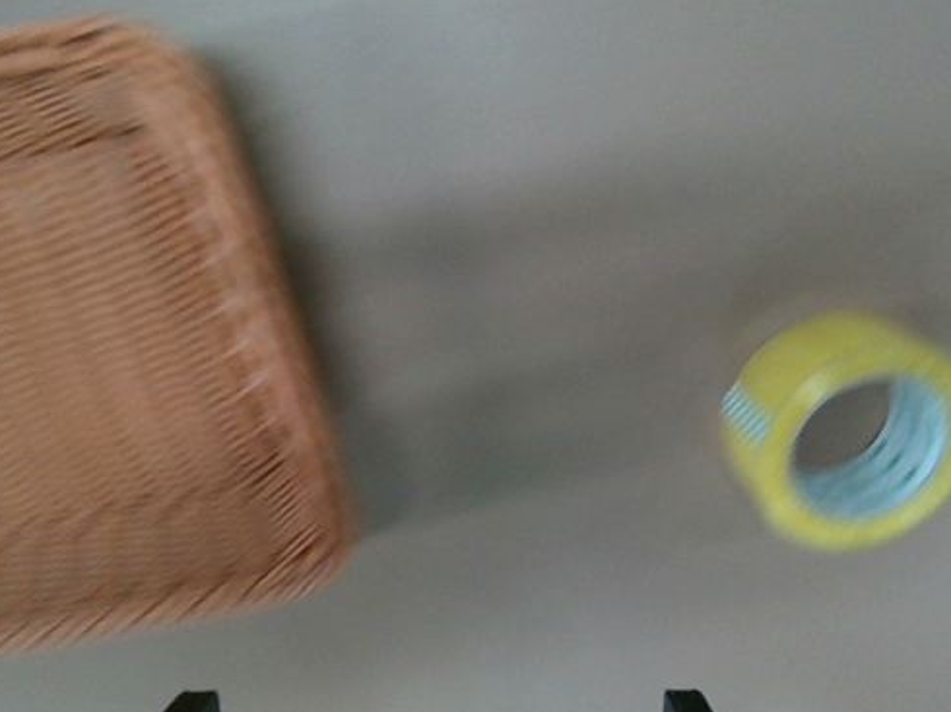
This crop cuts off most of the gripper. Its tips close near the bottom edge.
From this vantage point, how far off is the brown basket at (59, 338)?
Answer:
about 34.8 centimetres
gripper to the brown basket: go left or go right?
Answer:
left
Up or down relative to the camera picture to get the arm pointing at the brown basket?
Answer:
up
